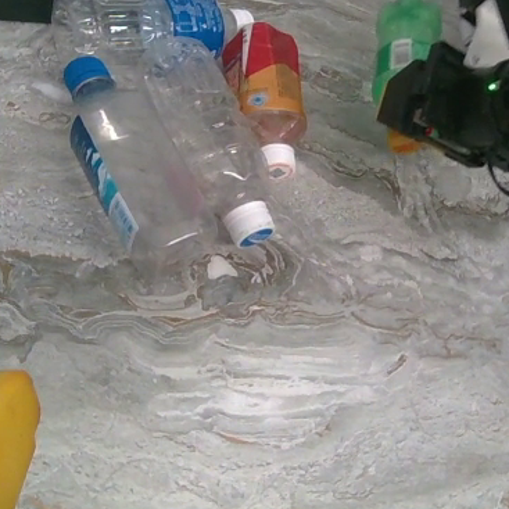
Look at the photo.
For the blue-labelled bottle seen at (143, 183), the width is 5.7 cm.
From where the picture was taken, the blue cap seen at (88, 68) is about 37.5 cm away.
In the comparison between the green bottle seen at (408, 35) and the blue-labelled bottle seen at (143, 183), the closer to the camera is the blue-labelled bottle.
